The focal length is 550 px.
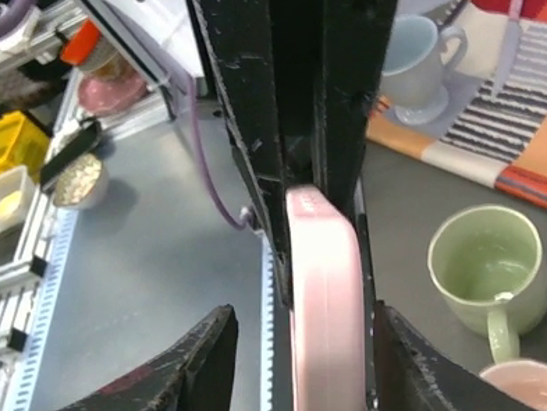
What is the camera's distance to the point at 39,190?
0.988 m

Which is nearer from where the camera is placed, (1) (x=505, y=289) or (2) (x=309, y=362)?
(2) (x=309, y=362)

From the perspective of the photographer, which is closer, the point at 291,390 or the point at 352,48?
the point at 352,48

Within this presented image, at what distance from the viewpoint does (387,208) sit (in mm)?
592

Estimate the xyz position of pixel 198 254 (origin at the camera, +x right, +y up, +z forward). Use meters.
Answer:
(-0.094, -0.063, 0.699)

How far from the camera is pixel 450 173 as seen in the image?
0.575 meters

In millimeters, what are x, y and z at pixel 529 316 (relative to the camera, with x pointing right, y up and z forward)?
(206, -89, 416)

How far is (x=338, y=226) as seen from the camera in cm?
9.8

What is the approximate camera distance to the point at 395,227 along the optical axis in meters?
0.572

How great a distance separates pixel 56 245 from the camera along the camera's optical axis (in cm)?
87.3

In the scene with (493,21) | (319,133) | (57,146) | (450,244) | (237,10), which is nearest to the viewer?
(237,10)

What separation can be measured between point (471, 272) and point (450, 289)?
0.040 m

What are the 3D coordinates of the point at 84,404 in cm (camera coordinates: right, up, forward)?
(-2.9, -3.1, 8.4)

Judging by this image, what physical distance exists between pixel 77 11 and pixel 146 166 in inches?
24.49

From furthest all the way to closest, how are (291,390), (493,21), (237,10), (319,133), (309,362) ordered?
(493,21) > (291,390) > (319,133) > (237,10) > (309,362)

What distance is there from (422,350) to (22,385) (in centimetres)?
75.5

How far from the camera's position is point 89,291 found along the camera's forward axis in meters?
0.770

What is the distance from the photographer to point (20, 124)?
273.8 cm

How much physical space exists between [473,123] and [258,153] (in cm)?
46.8

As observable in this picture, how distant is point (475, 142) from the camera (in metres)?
0.574

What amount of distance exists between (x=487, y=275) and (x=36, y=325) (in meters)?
0.624

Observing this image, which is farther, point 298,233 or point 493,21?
point 493,21

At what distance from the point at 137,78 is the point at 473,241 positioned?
716 millimetres
